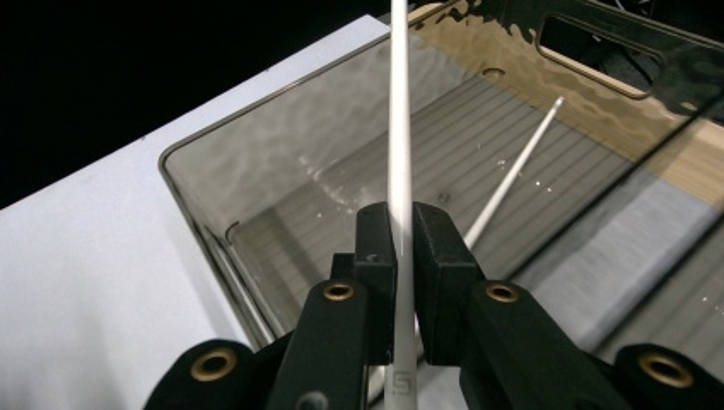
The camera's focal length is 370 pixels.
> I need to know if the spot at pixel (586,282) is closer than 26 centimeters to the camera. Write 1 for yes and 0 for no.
1
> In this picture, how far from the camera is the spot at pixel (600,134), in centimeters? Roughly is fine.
25 centimeters.
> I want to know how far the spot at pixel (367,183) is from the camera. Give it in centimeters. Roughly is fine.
26 centimeters.
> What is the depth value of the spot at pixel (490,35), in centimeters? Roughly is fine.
29 centimeters.
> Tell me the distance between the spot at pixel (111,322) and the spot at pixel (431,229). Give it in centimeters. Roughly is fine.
23 centimeters.
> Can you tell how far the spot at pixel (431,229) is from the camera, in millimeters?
85 millimeters.
